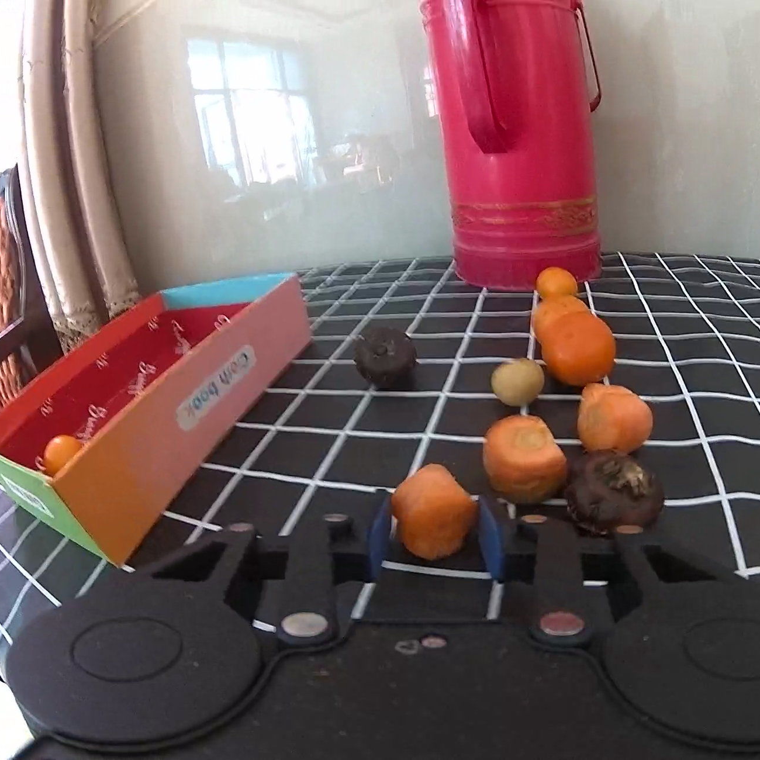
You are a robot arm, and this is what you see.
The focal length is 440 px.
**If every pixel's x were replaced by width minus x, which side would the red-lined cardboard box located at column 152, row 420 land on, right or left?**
right

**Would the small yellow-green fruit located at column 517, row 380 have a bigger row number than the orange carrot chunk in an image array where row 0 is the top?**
no

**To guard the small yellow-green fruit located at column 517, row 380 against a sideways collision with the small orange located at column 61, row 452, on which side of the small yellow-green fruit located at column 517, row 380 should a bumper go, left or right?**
left

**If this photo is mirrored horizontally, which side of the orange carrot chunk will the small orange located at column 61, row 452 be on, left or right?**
right

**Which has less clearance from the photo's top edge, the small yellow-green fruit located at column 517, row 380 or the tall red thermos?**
the tall red thermos

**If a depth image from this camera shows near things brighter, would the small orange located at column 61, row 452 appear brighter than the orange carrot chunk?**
no

